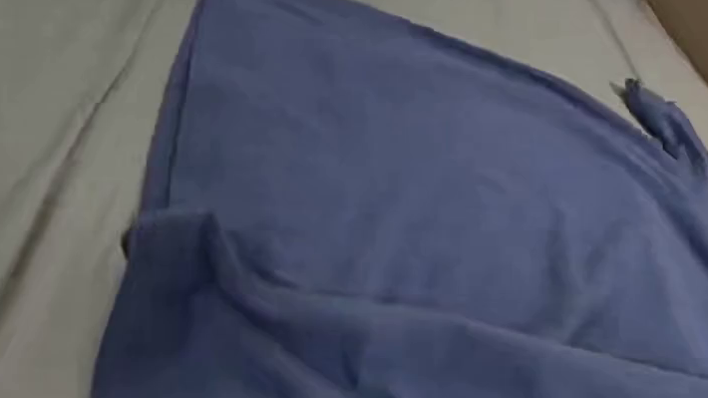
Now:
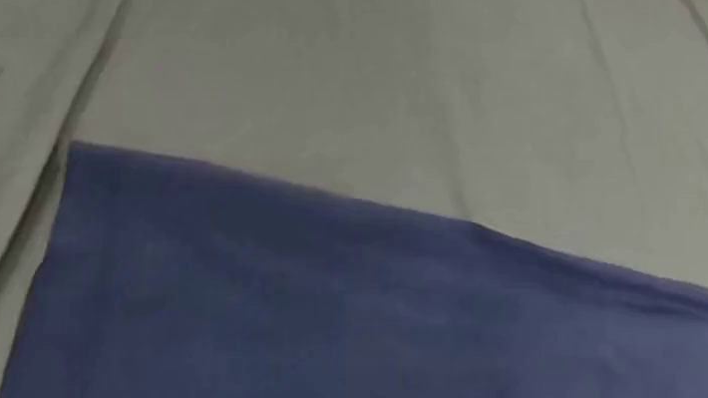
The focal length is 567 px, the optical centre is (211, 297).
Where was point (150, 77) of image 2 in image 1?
[195, 5]
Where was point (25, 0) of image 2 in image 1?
out of view
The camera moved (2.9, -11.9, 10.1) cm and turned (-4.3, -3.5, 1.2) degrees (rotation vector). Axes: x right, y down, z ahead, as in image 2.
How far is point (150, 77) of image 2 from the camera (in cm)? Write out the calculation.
In image 1: (195, 5)
Lens distortion: too large to triangulate
Depth ≈ 20.5 cm
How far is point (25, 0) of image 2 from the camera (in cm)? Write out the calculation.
In image 1: out of view, so can't triangulate
Depth ≈ 21.7 cm
